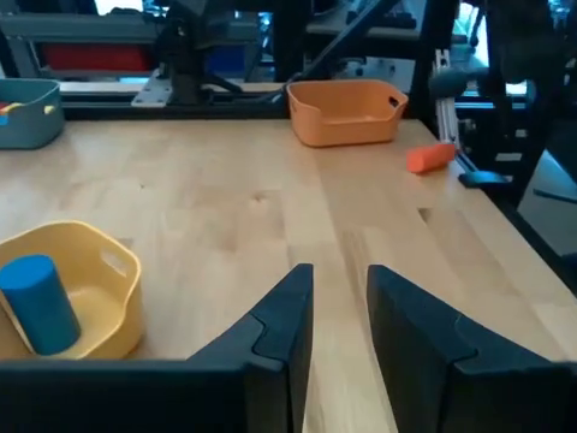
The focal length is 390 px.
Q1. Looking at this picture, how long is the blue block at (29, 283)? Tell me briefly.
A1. around 2.6 inches

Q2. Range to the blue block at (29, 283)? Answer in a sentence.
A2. That's 8.8 inches.

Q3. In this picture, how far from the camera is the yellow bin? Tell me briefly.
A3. 11.5 inches from the camera.

